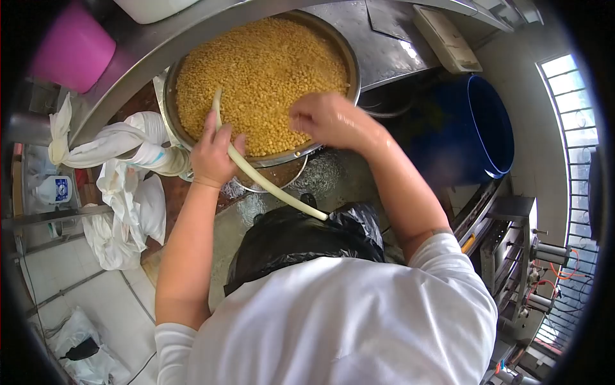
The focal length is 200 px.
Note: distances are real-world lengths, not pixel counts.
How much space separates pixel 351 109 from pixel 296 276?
24.9 centimetres

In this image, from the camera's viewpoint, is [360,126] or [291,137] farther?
[291,137]

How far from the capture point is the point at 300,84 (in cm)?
40.8

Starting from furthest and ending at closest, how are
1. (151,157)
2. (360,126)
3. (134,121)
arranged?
(134,121), (151,157), (360,126)

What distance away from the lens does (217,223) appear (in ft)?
4.45

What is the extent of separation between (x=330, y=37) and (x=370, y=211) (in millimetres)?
556

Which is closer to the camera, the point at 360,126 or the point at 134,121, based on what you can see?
the point at 360,126

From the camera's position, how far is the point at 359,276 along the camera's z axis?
22.2 centimetres

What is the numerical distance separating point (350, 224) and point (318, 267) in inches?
9.66

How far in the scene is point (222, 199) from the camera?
121.9 centimetres

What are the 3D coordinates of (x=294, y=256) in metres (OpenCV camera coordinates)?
(-0.013, 0.093, 0.299)

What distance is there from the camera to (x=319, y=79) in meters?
0.42

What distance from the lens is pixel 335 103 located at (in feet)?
0.86

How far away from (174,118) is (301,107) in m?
0.32

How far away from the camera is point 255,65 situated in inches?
15.52

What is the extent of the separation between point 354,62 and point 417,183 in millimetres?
346

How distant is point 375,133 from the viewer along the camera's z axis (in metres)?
0.27

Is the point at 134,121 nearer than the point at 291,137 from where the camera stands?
No

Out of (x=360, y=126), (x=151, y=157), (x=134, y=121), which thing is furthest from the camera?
(x=134, y=121)

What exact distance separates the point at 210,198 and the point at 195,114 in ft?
0.70

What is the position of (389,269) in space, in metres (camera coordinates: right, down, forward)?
(0.111, 0.094, 0.223)

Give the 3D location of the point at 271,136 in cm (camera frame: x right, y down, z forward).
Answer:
(-6.6, -12.6, 40.3)

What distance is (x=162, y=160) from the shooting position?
1.167 feet
